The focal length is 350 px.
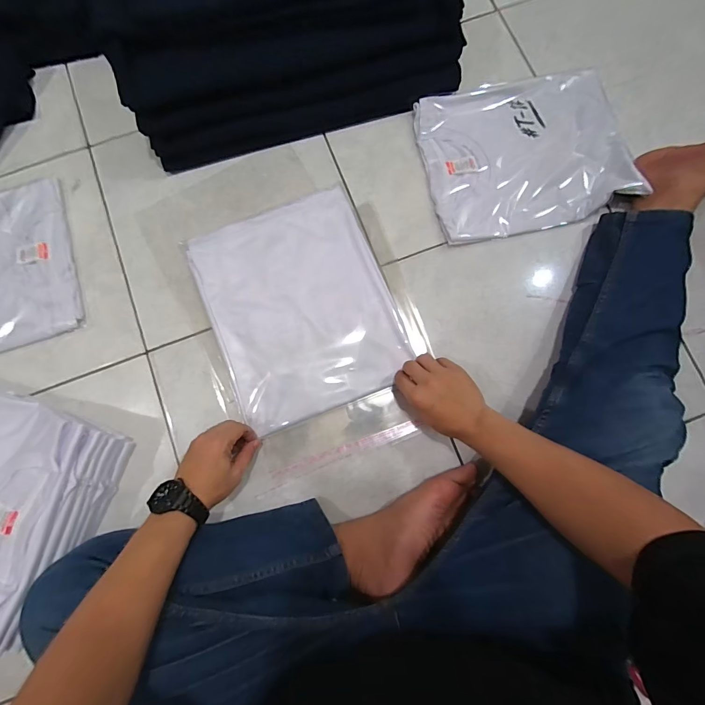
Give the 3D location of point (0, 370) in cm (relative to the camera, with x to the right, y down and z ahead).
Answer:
(-54.4, 2.9, 54.1)

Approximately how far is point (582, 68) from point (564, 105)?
114 mm

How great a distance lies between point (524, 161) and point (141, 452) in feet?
2.534

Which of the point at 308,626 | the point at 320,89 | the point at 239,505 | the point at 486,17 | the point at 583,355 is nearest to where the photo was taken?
the point at 308,626

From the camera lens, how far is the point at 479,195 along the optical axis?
57.7cm

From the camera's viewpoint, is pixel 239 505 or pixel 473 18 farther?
pixel 473 18

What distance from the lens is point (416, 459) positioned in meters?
0.528

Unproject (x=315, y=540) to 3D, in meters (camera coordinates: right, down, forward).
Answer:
(-0.048, 0.245, 0.455)

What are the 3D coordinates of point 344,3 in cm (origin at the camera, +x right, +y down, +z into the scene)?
(-1.2, -50.5, 50.8)

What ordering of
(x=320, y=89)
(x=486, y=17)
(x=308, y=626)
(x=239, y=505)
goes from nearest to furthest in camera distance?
(x=308, y=626) < (x=239, y=505) < (x=320, y=89) < (x=486, y=17)

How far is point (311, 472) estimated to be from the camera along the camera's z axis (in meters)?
0.526

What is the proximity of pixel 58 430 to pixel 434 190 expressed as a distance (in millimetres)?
653

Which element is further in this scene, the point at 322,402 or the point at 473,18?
the point at 473,18

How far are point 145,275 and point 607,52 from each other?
908 millimetres

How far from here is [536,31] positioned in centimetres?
64.1

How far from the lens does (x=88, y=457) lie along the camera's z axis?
1.514 ft

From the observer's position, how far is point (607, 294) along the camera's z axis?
48.7 cm

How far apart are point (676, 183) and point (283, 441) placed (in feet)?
2.260

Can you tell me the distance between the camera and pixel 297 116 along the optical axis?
584 millimetres

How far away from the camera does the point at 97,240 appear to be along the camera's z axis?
0.582 metres

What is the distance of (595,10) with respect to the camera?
2.139ft

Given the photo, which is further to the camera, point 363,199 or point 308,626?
point 363,199

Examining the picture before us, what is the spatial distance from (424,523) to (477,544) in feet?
0.230
